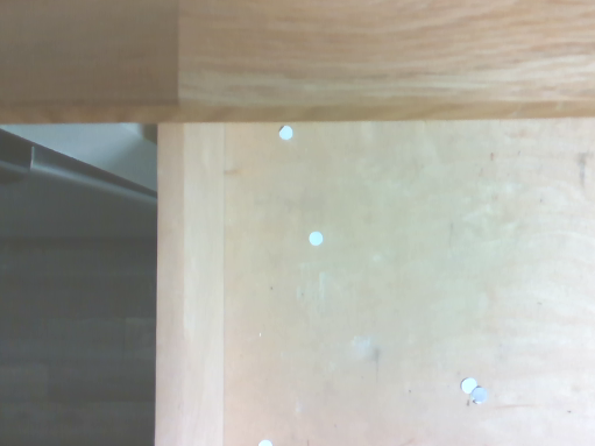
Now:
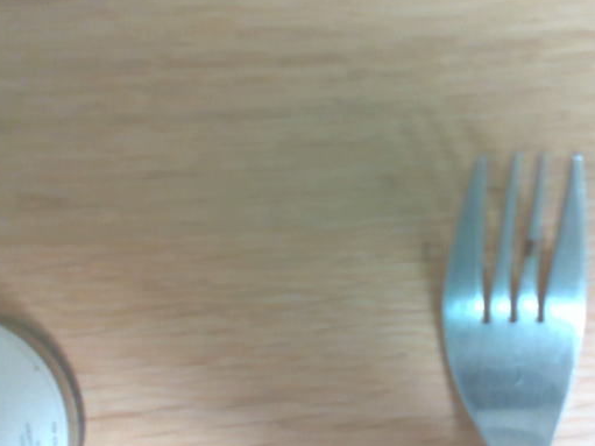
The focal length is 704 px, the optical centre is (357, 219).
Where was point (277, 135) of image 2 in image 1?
out of view
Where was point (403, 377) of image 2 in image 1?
out of view
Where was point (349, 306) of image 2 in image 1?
out of view
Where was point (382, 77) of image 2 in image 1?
out of view
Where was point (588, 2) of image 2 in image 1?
out of view
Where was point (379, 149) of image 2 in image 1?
out of view
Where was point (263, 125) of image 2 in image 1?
out of view
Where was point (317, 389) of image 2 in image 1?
out of view
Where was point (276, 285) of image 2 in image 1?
out of view
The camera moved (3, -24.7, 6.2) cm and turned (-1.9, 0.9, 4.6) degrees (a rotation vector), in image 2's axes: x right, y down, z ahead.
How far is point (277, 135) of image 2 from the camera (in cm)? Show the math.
Same point in image 1: out of view, so can't triangulate
Estimated depth ≈ 16.0 cm
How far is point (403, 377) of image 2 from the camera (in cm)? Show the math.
Same point in image 1: out of view, so can't triangulate
Estimated depth ≈ 16.2 cm
